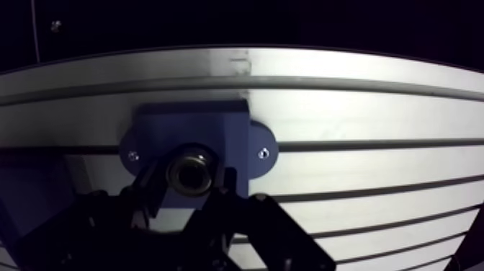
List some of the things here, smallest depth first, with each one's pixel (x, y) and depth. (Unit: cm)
1. blue mounting block: [243, 144]; 17.8 cm
2. metal screw: [263, 153]; 20.1 cm

